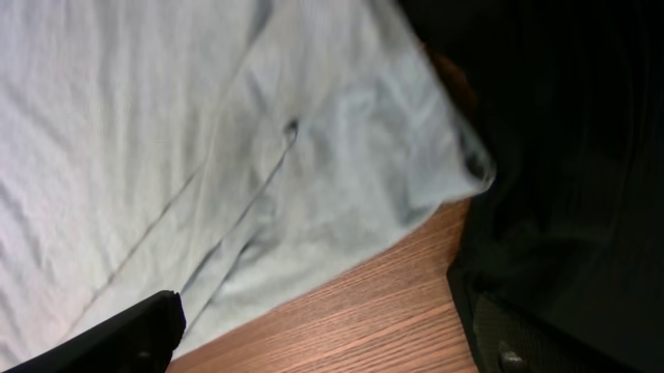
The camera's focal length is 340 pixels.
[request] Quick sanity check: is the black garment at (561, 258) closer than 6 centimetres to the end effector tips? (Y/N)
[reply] N
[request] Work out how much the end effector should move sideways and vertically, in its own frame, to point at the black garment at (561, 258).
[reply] 12.0 centimetres to the right, 3.5 centimetres down
